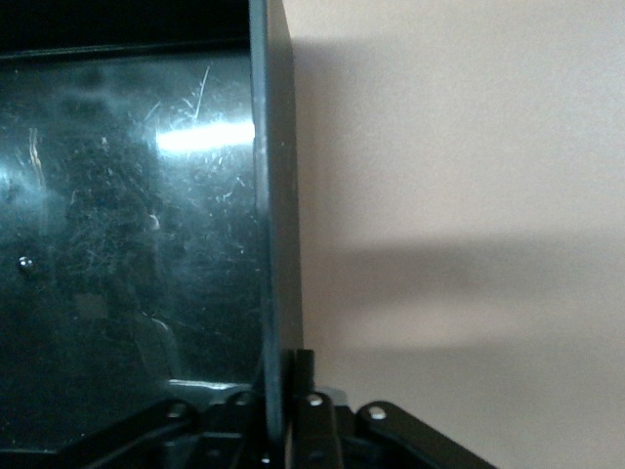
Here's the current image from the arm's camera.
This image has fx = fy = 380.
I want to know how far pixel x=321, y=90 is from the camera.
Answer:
18.6 centimeters
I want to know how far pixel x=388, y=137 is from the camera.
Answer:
18.5 centimeters
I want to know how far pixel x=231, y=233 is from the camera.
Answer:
19.2 centimeters
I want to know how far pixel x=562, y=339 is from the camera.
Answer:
18.4 centimeters
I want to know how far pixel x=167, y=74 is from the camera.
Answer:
18.8 centimeters
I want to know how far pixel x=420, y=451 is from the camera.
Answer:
9.4 centimeters
